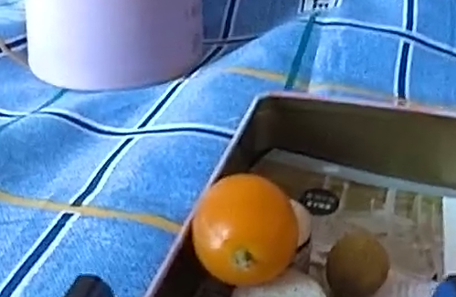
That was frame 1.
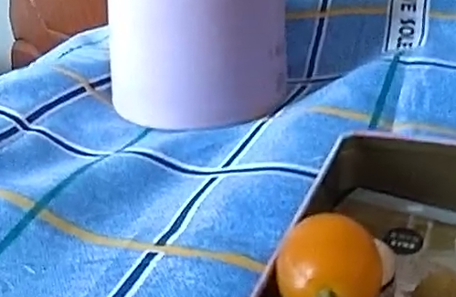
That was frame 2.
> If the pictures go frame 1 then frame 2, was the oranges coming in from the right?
no
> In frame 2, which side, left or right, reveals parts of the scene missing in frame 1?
left
